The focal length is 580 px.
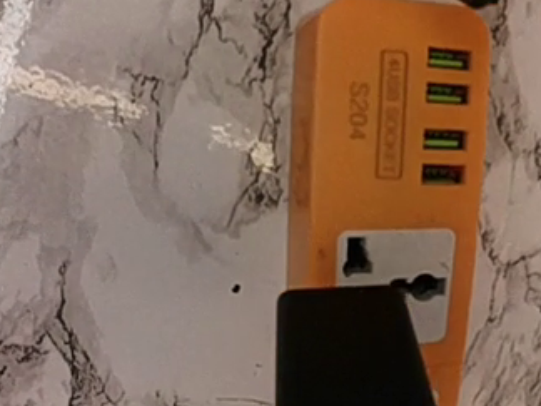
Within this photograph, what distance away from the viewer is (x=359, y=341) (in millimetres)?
98

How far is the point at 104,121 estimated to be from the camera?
0.537 ft

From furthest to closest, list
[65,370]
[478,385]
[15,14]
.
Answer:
1. [478,385]
2. [65,370]
3. [15,14]

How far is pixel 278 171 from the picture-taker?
174 mm

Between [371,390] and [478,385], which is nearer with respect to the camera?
[371,390]

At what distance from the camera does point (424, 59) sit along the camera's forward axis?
0.143 metres

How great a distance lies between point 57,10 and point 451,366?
0.157m

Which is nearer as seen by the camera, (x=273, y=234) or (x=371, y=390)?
(x=371, y=390)

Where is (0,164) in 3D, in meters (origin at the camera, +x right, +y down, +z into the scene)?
(-0.081, -0.011, 0.161)

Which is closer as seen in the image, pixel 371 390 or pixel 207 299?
pixel 371 390

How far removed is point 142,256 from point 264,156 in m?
0.048

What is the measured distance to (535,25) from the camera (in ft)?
0.586

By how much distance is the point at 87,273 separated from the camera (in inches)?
6.72

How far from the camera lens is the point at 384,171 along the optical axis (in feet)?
0.481

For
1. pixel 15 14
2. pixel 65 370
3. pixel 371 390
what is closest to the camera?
pixel 371 390

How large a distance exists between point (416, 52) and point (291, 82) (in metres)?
0.042

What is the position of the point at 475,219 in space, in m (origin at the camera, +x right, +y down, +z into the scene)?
(0.057, 0.005, 0.153)

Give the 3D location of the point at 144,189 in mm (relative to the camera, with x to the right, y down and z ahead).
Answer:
(-38, -4, 169)

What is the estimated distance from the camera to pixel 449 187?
15.0cm

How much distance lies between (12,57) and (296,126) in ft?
0.285

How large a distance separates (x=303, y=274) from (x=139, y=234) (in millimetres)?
52

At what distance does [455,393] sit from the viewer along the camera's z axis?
6.41 inches
